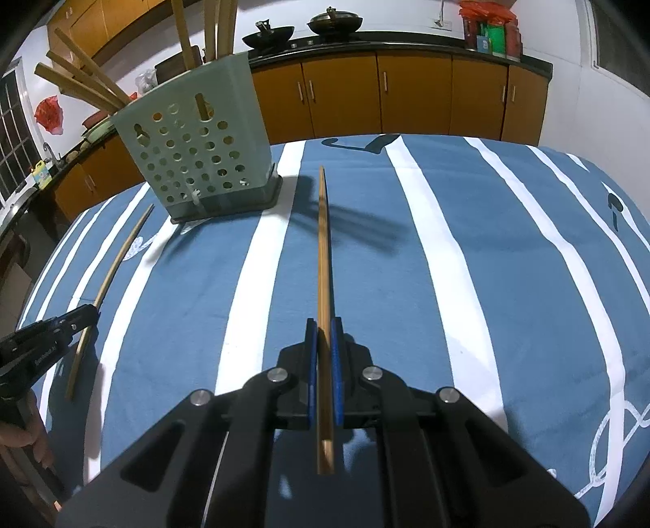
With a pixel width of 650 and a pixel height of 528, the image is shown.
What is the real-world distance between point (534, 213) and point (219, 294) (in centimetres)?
29.2

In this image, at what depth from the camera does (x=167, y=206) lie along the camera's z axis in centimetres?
22.6

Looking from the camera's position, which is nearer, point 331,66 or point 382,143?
point 382,143

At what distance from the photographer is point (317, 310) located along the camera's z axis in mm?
149

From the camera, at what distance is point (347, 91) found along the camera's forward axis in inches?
41.48

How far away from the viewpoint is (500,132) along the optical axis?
3.616 ft

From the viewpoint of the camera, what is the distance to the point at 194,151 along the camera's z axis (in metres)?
0.177

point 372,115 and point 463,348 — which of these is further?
point 372,115

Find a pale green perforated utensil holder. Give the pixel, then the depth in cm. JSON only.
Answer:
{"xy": [194, 154], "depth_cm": 17.8}

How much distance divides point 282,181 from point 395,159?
5.12 inches

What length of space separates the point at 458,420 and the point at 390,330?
8.4 centimetres

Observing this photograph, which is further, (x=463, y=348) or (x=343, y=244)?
(x=343, y=244)

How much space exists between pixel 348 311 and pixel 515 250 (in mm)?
142

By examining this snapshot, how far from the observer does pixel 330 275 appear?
163mm

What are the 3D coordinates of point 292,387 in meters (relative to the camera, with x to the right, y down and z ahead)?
(-0.010, 0.039, 0.072)

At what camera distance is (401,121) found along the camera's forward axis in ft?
3.843

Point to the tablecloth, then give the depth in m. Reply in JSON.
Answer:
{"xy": [446, 285], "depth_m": 0.145}

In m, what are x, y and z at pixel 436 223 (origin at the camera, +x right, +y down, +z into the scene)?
(0.090, -0.033, 0.183)

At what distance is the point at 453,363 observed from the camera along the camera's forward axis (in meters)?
0.113
